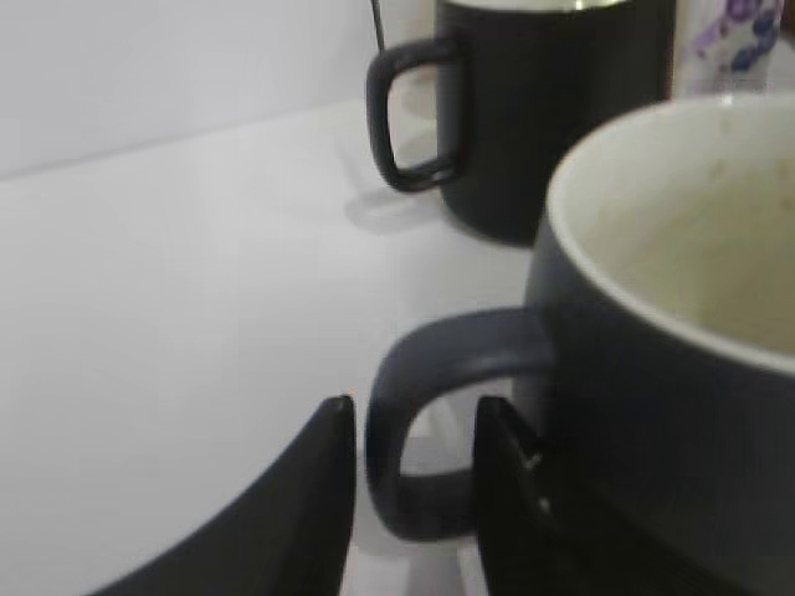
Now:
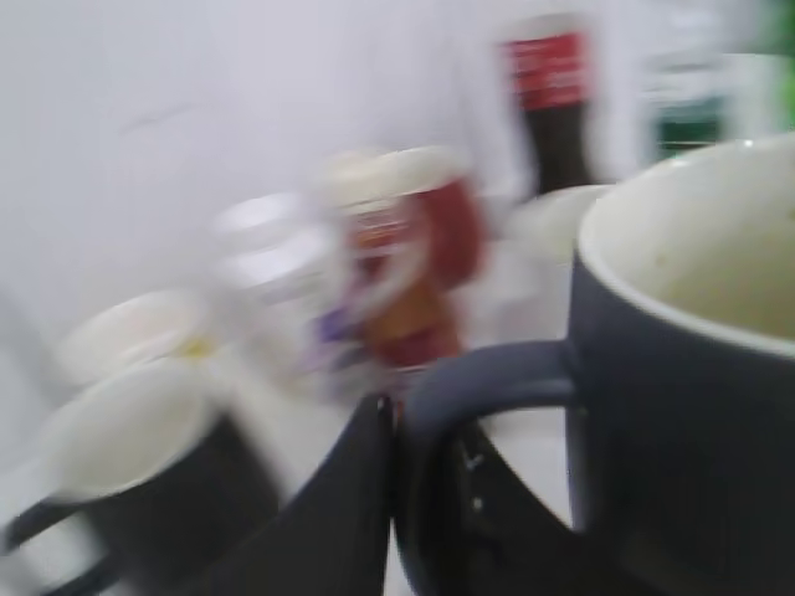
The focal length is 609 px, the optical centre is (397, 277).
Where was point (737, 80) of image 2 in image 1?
out of view
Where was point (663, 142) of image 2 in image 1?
out of view
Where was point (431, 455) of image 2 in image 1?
on the gripper
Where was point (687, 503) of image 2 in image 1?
on the gripper
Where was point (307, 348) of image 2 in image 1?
[712, 20]
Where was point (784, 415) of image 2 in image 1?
on the gripper
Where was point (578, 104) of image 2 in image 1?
out of view
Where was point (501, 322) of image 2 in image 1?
out of view
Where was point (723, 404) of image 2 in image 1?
on the gripper
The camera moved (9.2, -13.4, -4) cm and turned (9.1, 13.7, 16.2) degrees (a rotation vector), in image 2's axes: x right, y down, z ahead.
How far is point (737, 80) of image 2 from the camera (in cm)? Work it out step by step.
In image 1: out of view, so can't triangulate
Estimated depth: about 41.9 cm
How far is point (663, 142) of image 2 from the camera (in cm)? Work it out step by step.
In image 1: out of view, so can't triangulate
Estimated depth: about 44.0 cm
